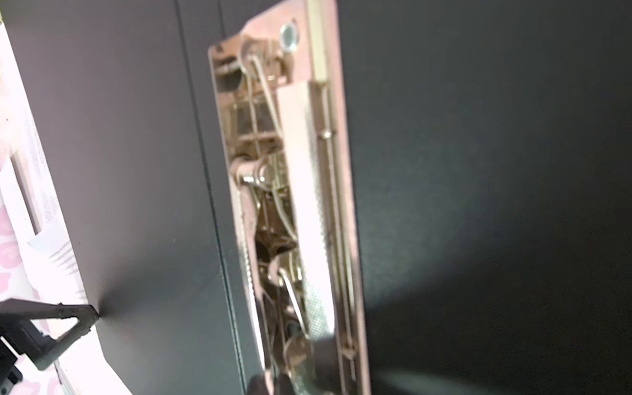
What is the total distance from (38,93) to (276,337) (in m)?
0.249

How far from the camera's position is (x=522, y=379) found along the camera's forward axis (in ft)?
0.198

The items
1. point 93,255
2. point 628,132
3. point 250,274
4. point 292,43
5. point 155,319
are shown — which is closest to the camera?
point 628,132

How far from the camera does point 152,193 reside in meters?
0.131

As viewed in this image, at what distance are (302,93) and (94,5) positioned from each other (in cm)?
11.6

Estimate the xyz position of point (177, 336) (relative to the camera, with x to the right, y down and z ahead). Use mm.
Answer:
(-69, 64, 153)

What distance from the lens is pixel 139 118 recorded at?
0.400ft

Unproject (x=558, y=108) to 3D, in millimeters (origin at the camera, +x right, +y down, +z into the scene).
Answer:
(31, -11, 49)

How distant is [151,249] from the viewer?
0.146 meters

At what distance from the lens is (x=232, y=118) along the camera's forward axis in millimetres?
86

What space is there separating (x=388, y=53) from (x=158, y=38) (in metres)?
0.079

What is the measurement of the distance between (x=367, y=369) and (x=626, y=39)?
2.74 inches

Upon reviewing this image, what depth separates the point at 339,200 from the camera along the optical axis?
7.2cm

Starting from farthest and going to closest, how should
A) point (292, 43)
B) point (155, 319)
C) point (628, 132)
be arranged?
1. point (155, 319)
2. point (292, 43)
3. point (628, 132)

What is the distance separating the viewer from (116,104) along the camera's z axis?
13.1 centimetres

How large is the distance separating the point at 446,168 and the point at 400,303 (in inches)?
1.12

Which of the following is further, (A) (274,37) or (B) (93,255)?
(B) (93,255)

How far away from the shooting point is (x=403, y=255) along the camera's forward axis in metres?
0.068

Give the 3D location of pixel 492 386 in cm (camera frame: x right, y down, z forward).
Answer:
(3.1, 3.2, 6.4)

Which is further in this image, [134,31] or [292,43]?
[134,31]

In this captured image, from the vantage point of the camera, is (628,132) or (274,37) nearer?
(628,132)

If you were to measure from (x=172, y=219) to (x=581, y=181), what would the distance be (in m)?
0.120

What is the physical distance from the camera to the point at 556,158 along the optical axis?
51mm
